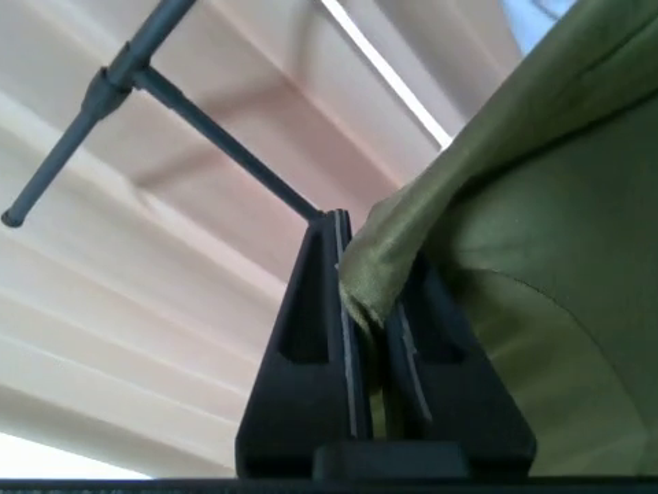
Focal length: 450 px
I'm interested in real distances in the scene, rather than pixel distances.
Q1. Measure the straight-line distance from the point at 111,443 to the point at 246,361. Tell me briefly.
A1. Just about 56.2 cm.

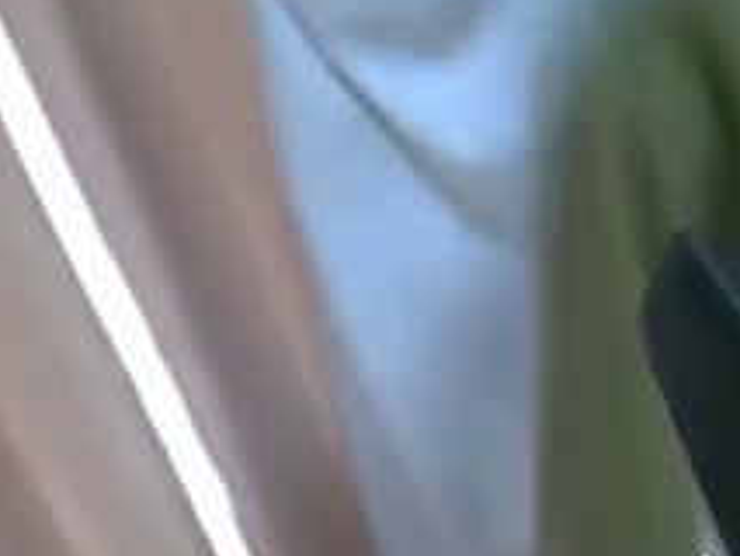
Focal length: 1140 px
Q2. Measure the straight-line distance from the point at 231,130 to the point at 74,8. Tell me briefly.
A2. Just about 16.1 cm.

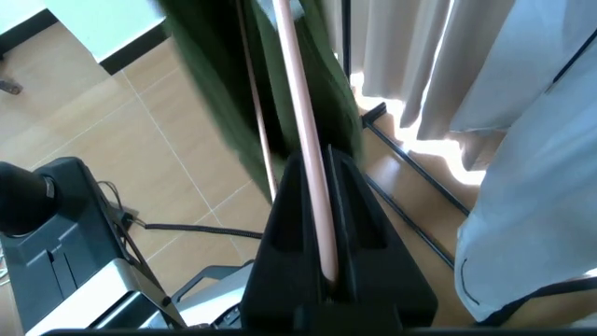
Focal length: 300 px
Q3. Measure the straight-line distance from the point at 73,295 to the point at 106,155. Tell me briefly.
A3. Just about 116.2 cm.

